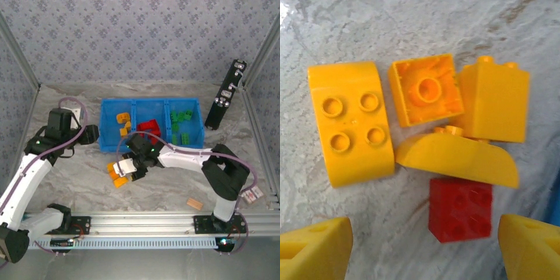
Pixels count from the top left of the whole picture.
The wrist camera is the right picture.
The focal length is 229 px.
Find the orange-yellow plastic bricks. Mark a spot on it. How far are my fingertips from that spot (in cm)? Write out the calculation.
Where the fingertips would meet: at (425, 226), depth ≈ 9.3 cm
Orange-yellow plastic bricks: at (350, 122), depth ≈ 10.5 cm
Forward = object depth - fingertip depth = 10.5 - 9.3 = 1.2 cm
Right of the fingertips ≈ -3.4 cm
Down from the fingertips ≈ -4.3 cm
Straight-line distance = √(forward² + right² + down²) = √(1.2² + (-3.4)² + (-4.3)²) = 5.6 cm
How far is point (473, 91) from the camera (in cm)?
11.4
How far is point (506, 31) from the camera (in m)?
0.15
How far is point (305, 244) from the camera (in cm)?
6.9
